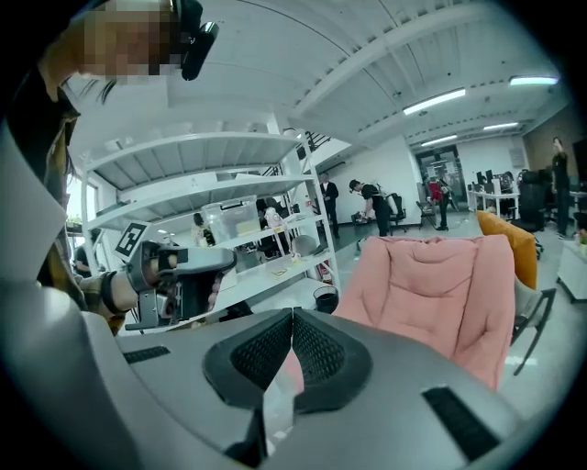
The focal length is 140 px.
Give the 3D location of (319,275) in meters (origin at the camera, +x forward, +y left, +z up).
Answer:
(1.903, -0.363, -0.528)

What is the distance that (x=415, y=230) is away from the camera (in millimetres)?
3082

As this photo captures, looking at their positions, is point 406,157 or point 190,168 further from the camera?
point 406,157

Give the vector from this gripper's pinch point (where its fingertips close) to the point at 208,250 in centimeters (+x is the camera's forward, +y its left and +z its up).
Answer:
(6.7, 11.0, 3.7)

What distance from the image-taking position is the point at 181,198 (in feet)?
2.76

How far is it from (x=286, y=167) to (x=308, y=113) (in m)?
1.37

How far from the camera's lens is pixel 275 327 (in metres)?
0.08

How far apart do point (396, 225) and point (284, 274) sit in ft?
13.22

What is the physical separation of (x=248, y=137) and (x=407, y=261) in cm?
141.5

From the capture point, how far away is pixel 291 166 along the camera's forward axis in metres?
1.73

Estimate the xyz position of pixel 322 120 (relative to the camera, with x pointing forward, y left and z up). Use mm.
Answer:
(2276, -573, 2370)

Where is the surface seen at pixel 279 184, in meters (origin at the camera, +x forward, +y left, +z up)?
(1.302, 0.143, 0.532)

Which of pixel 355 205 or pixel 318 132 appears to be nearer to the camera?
pixel 318 132

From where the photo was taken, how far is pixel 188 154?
93.3 centimetres

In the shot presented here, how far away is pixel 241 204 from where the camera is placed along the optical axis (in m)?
1.01

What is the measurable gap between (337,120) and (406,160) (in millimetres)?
2430

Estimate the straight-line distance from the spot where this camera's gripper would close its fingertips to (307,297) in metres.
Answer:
1.53

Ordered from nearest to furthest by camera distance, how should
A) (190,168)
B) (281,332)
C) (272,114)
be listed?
(281,332) → (190,168) → (272,114)

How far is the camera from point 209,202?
1180 millimetres

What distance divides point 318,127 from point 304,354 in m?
3.25

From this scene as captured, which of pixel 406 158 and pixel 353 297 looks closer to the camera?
pixel 353 297

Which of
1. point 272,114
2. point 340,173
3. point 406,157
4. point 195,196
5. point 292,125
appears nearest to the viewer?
point 195,196

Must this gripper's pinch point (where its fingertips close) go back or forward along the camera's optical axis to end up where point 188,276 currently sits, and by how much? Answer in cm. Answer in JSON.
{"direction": "forward", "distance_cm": 6.1}

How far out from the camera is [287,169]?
5.690 ft

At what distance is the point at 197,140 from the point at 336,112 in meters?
2.65

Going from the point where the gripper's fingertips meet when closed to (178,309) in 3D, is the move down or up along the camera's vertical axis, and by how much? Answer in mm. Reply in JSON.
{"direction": "down", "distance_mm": 53}

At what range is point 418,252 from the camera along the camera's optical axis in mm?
459
